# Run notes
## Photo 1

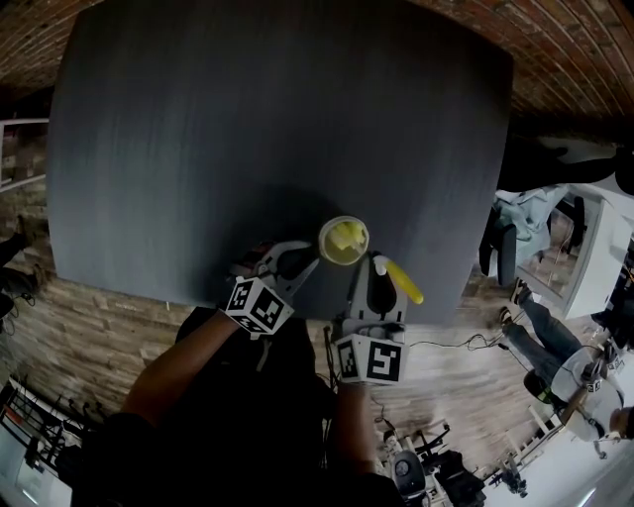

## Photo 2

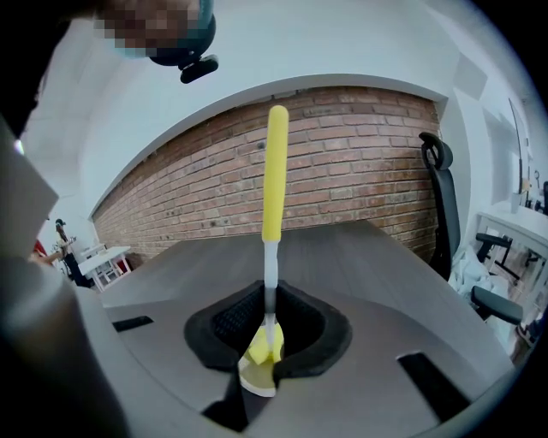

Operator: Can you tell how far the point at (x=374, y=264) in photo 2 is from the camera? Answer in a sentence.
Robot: From the look of it, the point at (x=374, y=264) in photo 2 is 28.6 cm from the camera.
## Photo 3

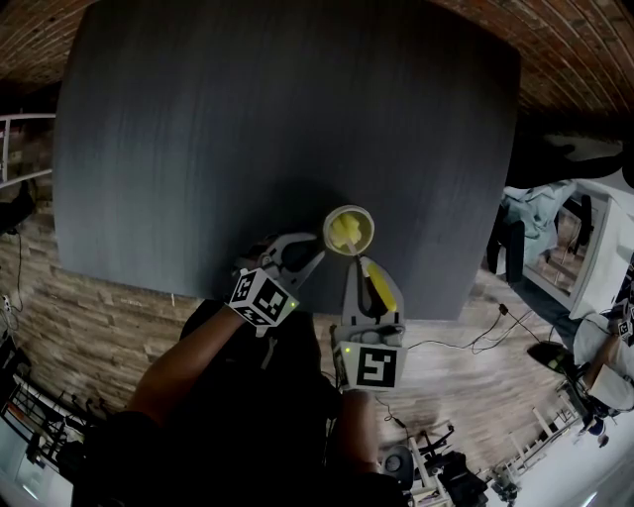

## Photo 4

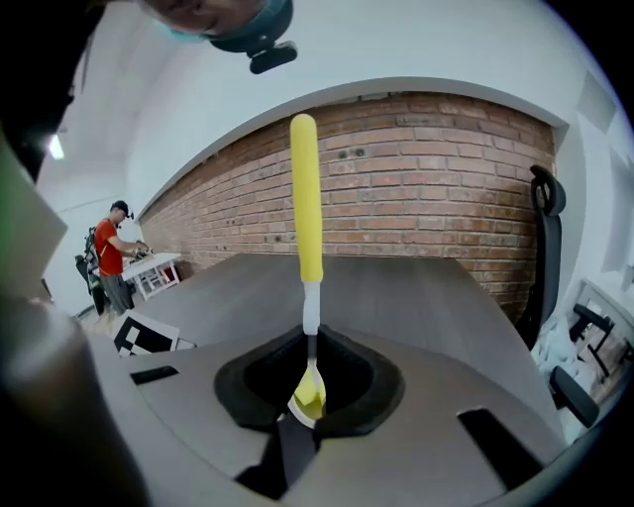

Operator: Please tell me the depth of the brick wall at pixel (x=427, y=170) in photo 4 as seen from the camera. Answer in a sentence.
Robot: Looking through the camera, the brick wall at pixel (x=427, y=170) in photo 4 is about 44.9 cm away.
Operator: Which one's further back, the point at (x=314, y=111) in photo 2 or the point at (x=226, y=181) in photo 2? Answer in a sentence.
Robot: Comparing the point at (x=314, y=111) in photo 2 with the point at (x=226, y=181) in photo 2, the object at greater depth is the point at (x=226, y=181) in photo 2.
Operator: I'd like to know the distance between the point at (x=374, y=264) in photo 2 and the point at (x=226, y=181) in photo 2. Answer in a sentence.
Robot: Between the point at (x=374, y=264) in photo 2 and the point at (x=226, y=181) in photo 2, the distance is 71.7 cm.
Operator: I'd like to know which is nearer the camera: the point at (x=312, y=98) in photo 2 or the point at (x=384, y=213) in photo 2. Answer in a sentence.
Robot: Between the point at (x=312, y=98) in photo 2 and the point at (x=384, y=213) in photo 2, the lens is nearest to the point at (x=312, y=98) in photo 2.
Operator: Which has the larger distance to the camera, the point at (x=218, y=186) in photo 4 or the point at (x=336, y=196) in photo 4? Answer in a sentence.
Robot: Given the point at (x=218, y=186) in photo 4 and the point at (x=336, y=196) in photo 4, the farther one from the lens is the point at (x=218, y=186) in photo 4.
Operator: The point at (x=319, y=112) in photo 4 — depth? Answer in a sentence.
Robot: The range from the camera to the point at (x=319, y=112) in photo 4 is 50.7 cm.
